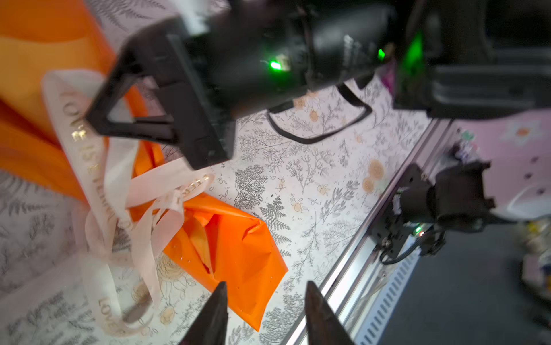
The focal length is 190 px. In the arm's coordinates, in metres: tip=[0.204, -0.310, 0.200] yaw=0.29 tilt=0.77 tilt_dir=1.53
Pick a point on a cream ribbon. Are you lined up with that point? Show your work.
Cream ribbon: pixel (102, 168)
Going straight down, the gripper lands at: (230, 259)
Error right in the image ≈ -0.117 m
Error up in the image ≈ 0.078 m
Image right, in the arm's axes = (cos(yaw), sin(yaw)) = (cos(0.29), sin(0.29)) = (0.958, 0.286)
Image up, in the arm's axes = (-sin(yaw), cos(yaw)) = (-0.286, 0.958)
Move = error right × image right + error up × image up = -0.117 × (0.958, 0.286) + 0.078 × (-0.286, 0.958) = (-0.134, 0.041) m
Target = tip + move = (0.204, -0.310) + (-0.134, 0.041) = (0.070, -0.269) m
Distance to move = √((-0.134)² + 0.041²) = 0.140 m
Lined up (within 0.02 m)? 0.140 ≥ 0.02, so no
